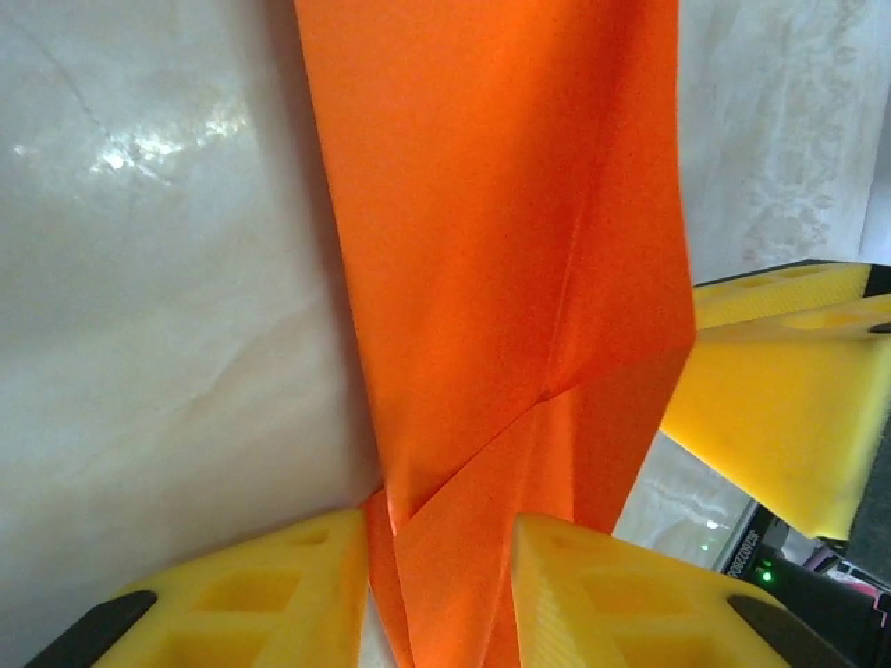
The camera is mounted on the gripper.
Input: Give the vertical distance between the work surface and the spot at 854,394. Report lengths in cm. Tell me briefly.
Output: Its height is 5.9cm.
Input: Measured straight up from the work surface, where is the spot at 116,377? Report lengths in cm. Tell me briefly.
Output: Its height is 0.0cm.
